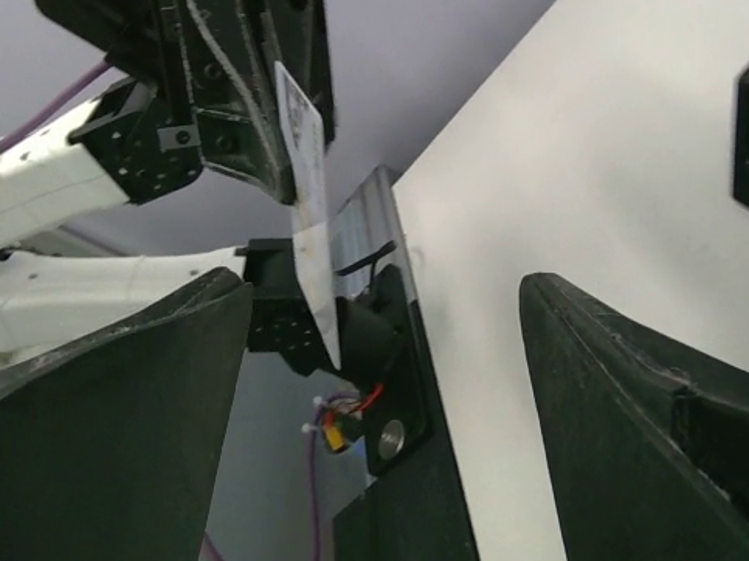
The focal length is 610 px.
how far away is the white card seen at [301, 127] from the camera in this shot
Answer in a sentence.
The range from the camera to the white card seen at [301, 127] is 18.6 centimetres.
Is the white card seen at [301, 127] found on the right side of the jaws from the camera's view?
Nope.
